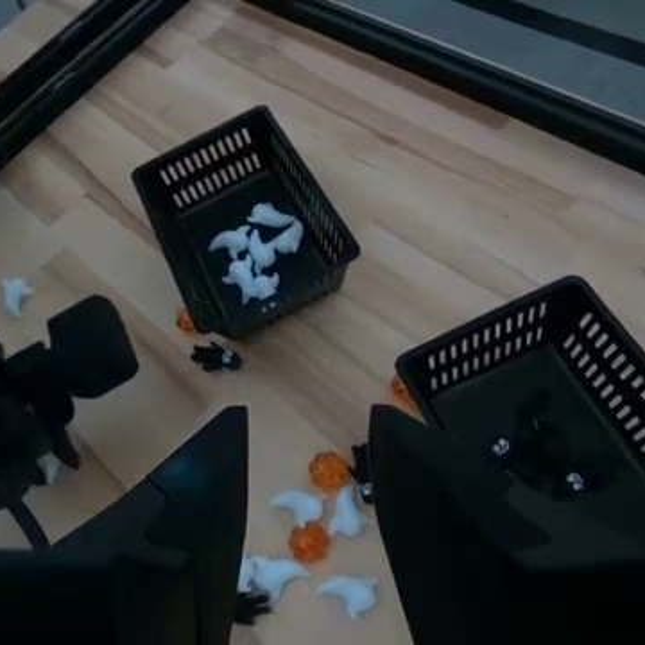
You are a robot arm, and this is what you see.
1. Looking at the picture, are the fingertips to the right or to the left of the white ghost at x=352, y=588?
Left.
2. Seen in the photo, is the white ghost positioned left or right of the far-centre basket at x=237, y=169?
Right.
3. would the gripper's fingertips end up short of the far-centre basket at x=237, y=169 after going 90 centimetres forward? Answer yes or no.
No.
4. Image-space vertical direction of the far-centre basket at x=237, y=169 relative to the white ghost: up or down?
Up.
